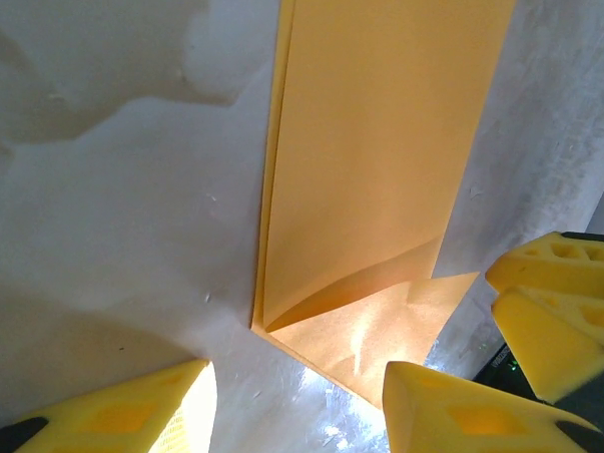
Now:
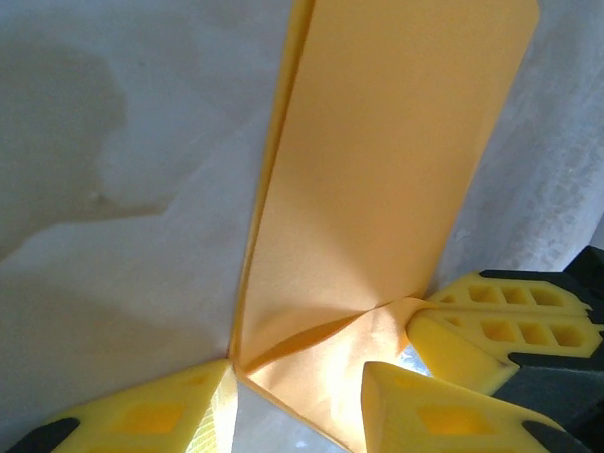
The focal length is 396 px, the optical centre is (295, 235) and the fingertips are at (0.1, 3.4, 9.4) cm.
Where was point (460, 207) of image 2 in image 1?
[475, 161]
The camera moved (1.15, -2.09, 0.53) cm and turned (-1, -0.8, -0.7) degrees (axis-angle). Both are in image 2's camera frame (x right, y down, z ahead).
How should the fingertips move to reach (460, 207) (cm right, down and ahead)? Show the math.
Match in image 1: (475, 161)
Lens distortion: small
Without the rotation = (475, 161) rotated by (1, 0.8, 0.7) degrees = (483, 156)
Parallax in y = 156 - 207 = -51 px
Pixels from centre = 156 - 235 = -79 px
Depth = (focal length * move down - pixels from centre * move ahead) / parallax = (396 * (-2.09) - (-79) * 0.53) / (-51) = (-827.64 - (-41.87)) / (-51) = -785.77 / (-51) = 15.4 cm
Right of the camera = (x - centre x) * depth / focal length = (460 - 295) * 15.4 / 396 = 6.4 cm
Down from the camera = (y - centre y) * depth / focal length = (207 - 235) * 15.4 / 396 = -1.1 cm
Offset = (right, down, depth) - fingertips = (6.4, -1.1, 15.4) - (0.1, 3.4, 9.4) = (6.3, -4.5, 6.0) cm
Between the fingers? no
